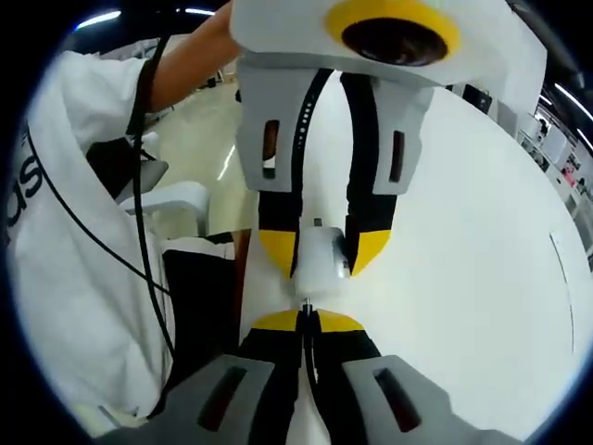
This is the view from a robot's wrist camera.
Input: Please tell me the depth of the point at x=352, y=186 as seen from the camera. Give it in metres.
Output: 0.114 m
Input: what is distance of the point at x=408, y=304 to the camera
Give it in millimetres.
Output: 135 mm
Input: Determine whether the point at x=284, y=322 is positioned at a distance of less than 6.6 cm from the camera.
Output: no
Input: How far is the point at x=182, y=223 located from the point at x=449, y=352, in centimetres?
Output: 136.0 cm
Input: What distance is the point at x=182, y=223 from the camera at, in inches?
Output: 42.9 in
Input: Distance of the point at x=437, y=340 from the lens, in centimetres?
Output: 11.3 cm
